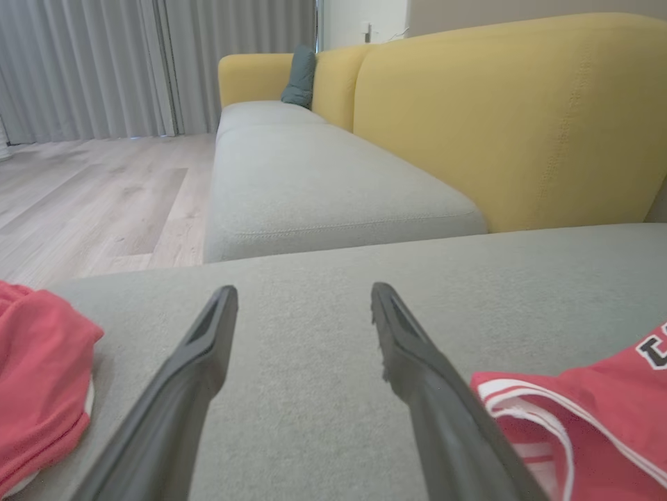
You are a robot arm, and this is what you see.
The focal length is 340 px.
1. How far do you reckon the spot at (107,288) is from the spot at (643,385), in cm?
48.4
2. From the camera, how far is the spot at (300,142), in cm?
111.4
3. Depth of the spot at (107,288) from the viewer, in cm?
36.7
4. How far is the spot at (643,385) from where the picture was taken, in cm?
22.0
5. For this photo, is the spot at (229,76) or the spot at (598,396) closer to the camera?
spot at (598,396)
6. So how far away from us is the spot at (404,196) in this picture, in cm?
70.8
